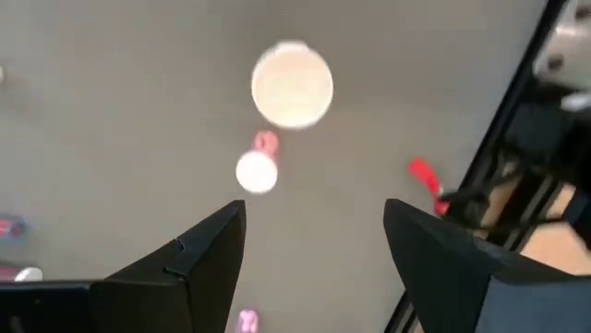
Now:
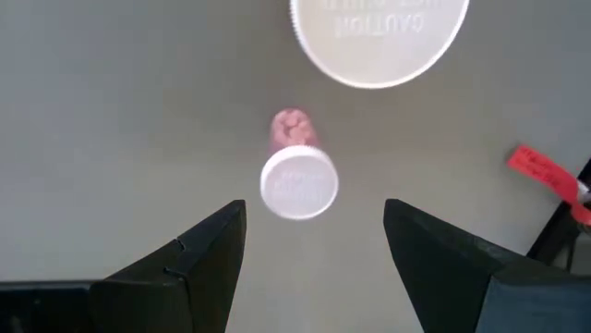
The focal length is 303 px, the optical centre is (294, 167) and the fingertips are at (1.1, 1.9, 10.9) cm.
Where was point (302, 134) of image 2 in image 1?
[271, 147]
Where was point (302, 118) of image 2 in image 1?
[273, 137]
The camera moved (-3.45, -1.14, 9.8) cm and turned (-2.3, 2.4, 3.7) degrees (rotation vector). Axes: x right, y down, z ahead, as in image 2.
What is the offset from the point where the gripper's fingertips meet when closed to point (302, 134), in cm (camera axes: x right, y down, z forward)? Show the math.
Match in image 1: (271, 147)
Lens distortion: small
Without the rotation = (271, 147) rotated by (2.3, -2.4, -3.7) degrees = (256, 137)
Parallax in x = 256 - 302 = -46 px
Pixels from centre = 256 - 294 = -38 px
Depth = (focal length × move right - pixels from centre × move ahead) / parallax = (303 × (-3.45) - (-38) × 9.8) / (-46) = (-1045.35 - (-372.4)) / (-46) = -672.95 / (-46) = 14.6 cm
Right of the camera = (x - centre x) × depth / focal length = (302 - 294) × 14.6 / 303 = 0.4 cm
Down from the camera = (y - centre y) × depth / focal length = (134 - 167) × 14.6 / 303 = -1.6 cm
Offset = (right, down, depth) - fingertips = (0.4, -1.6, 14.6) - (1.1, 1.9, 10.9) = (-0.7, -3.5, 3.7) cm
Between the fingers? no
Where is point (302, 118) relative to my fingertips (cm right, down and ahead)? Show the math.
Match in image 1: (273, 137)
Lens distortion: small
Without the rotation = (273, 137) rotated by (2.3, -2.4, -3.7) degrees = (258, 126)
Parallax in x = 258 - 302 = -44 px
Pixels from centre = 258 - 294 = -36 px
Depth = (focal length × move right - pixels from centre × move ahead) / parallax = (303 × (-3.45) - (-36) × 9.8) / (-44) = (-1045.35 - (-352.8)) / (-44) = -692.55 / (-44) = 15.7 cm
Right of the camera = (x - centre x) × depth / focal length = (302 - 294) × 15.7 / 303 = 0.4 cm
Down from the camera = (y - centre y) × depth / focal length = (118 - 167) × 15.7 / 303 = -2.5 cm
Offset = (right, down, depth) - fingertips = (0.4, -2.5, 15.7) - (1.1, 1.9, 10.9) = (-0.7, -4.4, 4.8) cm
Between the fingers? no
